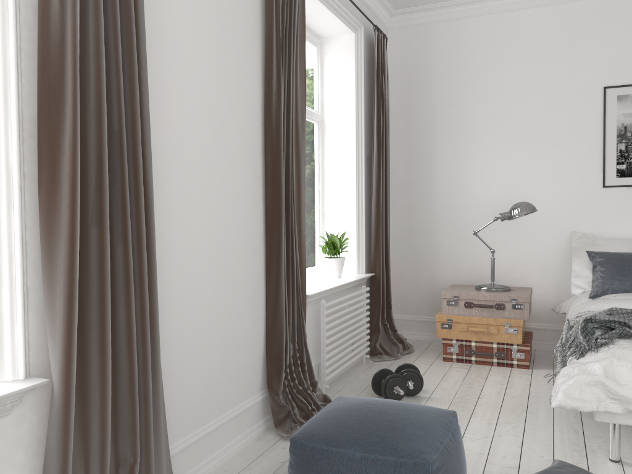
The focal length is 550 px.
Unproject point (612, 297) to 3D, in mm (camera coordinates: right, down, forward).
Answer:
(2048, 416, 3781)

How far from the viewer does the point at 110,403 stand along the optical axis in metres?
1.70

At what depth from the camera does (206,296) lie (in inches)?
96.9

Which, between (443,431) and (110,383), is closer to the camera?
(110,383)

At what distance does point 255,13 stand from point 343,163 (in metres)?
1.78

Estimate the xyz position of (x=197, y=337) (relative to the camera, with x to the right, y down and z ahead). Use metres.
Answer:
(-0.52, 0.44, 2.40)

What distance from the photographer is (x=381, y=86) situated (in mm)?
4569

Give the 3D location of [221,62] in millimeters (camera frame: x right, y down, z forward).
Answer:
(-443, -815, 2560)

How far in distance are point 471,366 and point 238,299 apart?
223 cm

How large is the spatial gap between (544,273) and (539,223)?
432mm

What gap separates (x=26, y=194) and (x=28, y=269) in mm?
221

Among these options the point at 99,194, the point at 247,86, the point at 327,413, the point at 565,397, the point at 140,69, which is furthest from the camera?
the point at 247,86

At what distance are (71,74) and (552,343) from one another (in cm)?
430

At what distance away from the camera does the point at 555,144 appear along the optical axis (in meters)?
4.58

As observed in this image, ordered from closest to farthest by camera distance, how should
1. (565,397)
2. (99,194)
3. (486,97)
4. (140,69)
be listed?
(99,194), (140,69), (565,397), (486,97)

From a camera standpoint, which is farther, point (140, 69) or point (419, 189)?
point (419, 189)

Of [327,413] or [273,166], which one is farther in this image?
[273,166]

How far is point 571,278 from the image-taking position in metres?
4.57

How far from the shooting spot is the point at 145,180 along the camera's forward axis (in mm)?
1905

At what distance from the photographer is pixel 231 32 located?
2.64m

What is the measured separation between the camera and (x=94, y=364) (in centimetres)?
168

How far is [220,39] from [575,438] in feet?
8.69

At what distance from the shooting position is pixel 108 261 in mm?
1688
